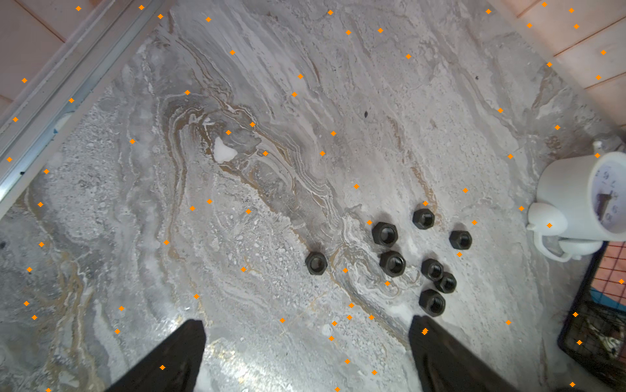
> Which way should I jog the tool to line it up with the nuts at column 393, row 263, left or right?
right
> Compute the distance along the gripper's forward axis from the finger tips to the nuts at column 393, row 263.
103 millimeters
